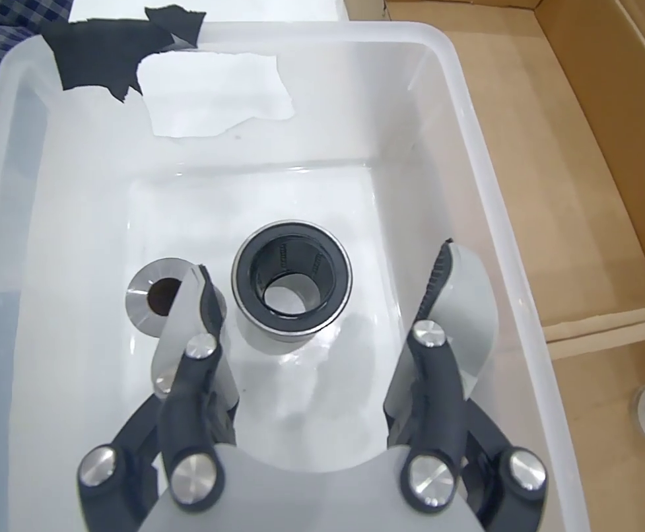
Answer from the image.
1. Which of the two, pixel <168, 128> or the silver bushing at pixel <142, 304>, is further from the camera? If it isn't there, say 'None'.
The farther one is pixel <168, 128>.
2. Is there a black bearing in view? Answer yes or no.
Yes
